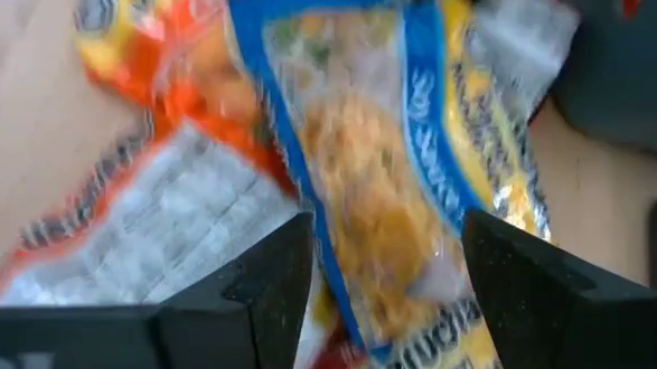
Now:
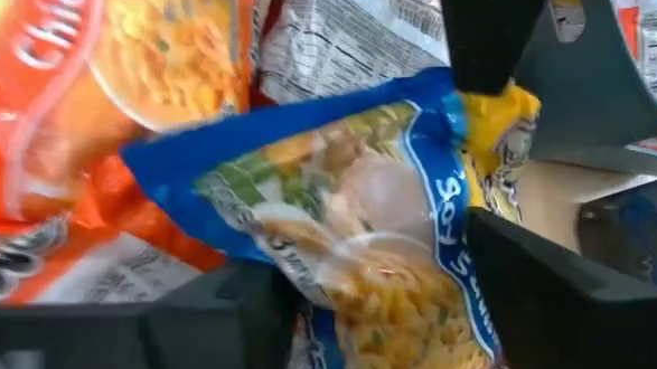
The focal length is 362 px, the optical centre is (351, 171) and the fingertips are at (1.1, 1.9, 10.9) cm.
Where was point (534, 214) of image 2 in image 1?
[598, 201]
